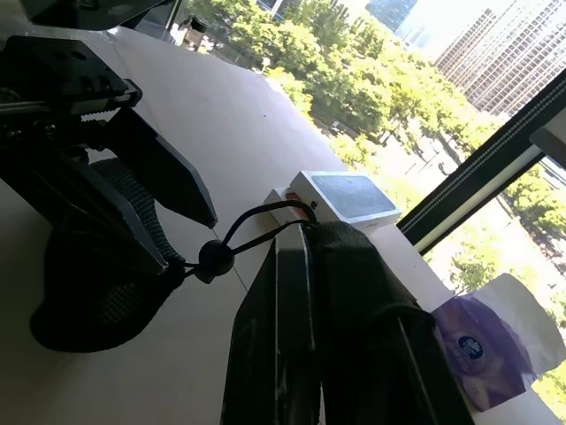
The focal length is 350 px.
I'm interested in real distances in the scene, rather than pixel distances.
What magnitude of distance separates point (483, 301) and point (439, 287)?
20.4 centimetres

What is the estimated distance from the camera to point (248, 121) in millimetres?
596

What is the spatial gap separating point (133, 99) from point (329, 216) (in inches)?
10.89

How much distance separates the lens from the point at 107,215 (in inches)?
5.25

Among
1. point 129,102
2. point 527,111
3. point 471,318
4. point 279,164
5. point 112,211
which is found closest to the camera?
point 112,211

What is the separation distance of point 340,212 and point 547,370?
28.1 cm

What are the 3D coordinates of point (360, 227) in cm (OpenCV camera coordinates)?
(10.7, 1.8, 46.4)

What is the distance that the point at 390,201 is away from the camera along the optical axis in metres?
0.556

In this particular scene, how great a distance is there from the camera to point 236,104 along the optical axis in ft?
2.038

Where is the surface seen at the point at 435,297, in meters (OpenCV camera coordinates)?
(0.261, 0.142, 0.584)

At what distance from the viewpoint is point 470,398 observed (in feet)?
1.291

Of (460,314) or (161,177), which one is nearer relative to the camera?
(161,177)

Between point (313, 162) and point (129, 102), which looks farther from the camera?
point (313, 162)

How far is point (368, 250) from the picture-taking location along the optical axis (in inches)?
2.75

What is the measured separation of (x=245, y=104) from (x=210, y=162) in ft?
0.811

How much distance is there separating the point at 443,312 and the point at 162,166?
389mm

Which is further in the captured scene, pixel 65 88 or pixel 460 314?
pixel 460 314

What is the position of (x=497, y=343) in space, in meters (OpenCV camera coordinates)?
(0.244, 0.146, 0.390)

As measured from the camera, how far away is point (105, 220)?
134 millimetres

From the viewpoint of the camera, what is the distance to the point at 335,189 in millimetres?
457

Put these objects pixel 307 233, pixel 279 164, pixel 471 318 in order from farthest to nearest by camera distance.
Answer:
pixel 279 164
pixel 471 318
pixel 307 233

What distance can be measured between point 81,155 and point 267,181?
0.327 meters

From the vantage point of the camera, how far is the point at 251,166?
49.4 centimetres
